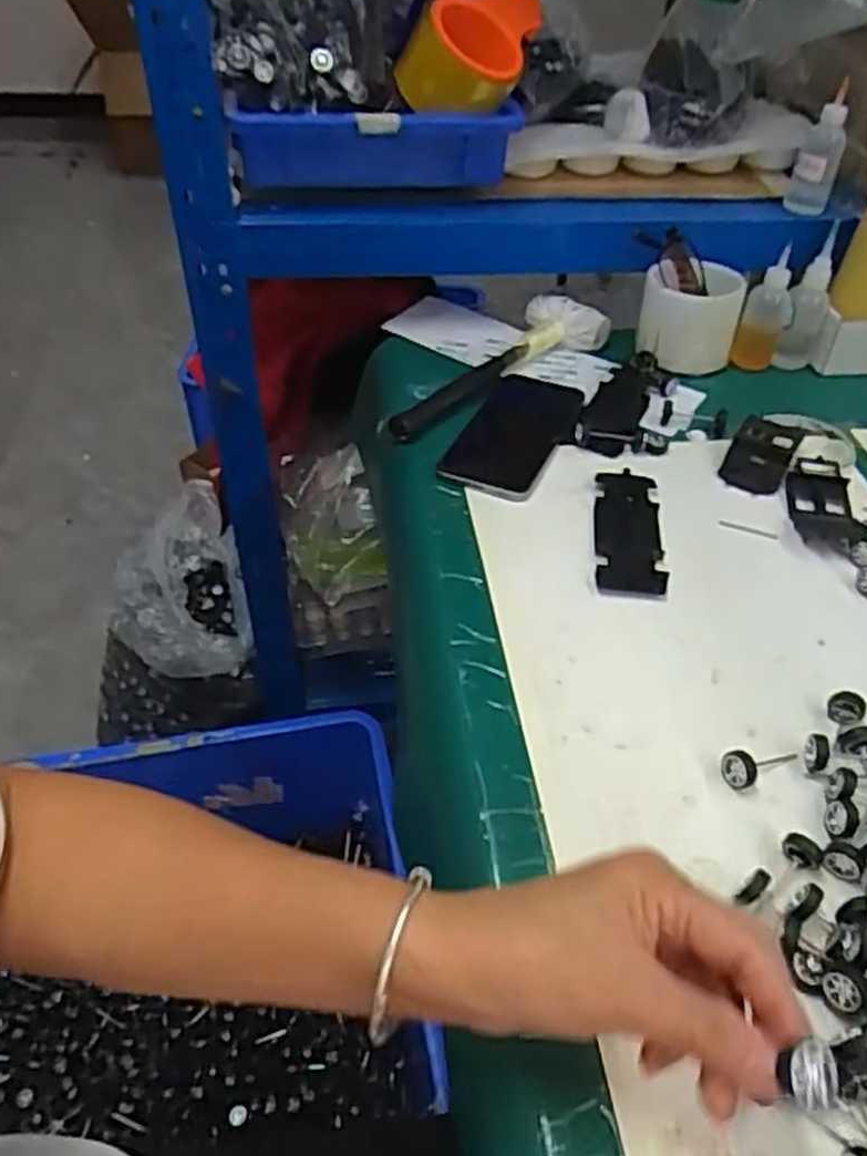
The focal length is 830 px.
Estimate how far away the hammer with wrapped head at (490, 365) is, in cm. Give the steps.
Edge pixels: (387, 423), (610, 368)
True size ≈ 20.2 cm
Size in pixels = √((610 − 387)² + (423 − 368)²) = 230 px
Depth = focal length × true size / size in pixels = 830 × 20.2 / 230 = 72.9 cm
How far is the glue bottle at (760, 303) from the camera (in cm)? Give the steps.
Edge pixels: (789, 245), (742, 370)
True size ≈ 12.2 cm
Size in pixels = √((789 − 742)² + (370 − 245)²) = 134 px
Depth = focal length × true size / size in pixels = 830 × 12.2 / 134 = 75.6 cm
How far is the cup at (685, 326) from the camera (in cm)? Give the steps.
Edge pixels: (703, 261), (703, 376)
True size ≈ 10.5 cm
Size in pixels = 376 − 261 = 115 px
Depth = focal length × true size / size in pixels = 830 × 10.5 / 115 = 75.8 cm
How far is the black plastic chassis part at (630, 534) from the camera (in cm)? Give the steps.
Edge pixels: (626, 469), (632, 598)
True size ≈ 9.2 cm
Size in pixels = √((632 − 626)² + (598 − 469)²) = 129 px
Depth = focal length × true size / size in pixels = 830 × 9.2 / 129 = 59.2 cm
